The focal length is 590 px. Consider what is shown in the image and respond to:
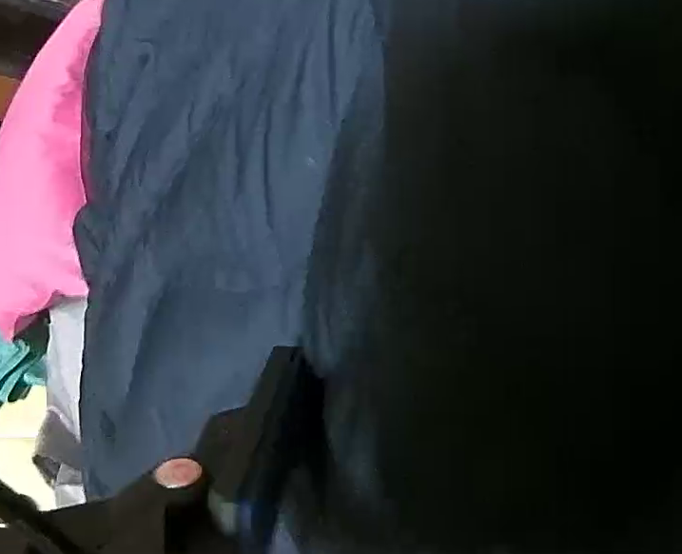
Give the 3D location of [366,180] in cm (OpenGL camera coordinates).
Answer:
(0.5, 1.9, -11.2)

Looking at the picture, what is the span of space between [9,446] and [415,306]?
906mm

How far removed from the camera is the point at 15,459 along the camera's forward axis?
769 mm

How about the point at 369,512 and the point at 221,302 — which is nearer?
the point at 369,512

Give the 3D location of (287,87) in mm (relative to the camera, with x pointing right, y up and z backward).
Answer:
(-15, 50, -148)

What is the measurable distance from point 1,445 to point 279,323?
0.875m

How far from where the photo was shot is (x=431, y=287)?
98mm

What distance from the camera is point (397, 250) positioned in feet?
0.340

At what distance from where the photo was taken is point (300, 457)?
110mm

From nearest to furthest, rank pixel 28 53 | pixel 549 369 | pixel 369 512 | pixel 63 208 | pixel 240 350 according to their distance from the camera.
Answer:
pixel 549 369 < pixel 369 512 < pixel 240 350 < pixel 63 208 < pixel 28 53

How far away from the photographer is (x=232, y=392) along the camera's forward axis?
0.143 m

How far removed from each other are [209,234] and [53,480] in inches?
28.82

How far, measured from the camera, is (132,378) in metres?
0.188

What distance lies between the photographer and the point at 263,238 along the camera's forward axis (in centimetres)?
14.2

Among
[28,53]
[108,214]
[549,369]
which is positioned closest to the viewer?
[549,369]

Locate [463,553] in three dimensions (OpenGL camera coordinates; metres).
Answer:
(0.021, -0.050, -0.095)

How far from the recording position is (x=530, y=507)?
8.6 centimetres

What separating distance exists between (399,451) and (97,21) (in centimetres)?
67.9

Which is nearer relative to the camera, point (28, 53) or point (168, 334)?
point (168, 334)

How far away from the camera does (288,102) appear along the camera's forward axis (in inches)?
5.74

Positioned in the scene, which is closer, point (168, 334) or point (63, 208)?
point (168, 334)

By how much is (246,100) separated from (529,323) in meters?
0.112

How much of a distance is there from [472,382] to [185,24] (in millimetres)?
185
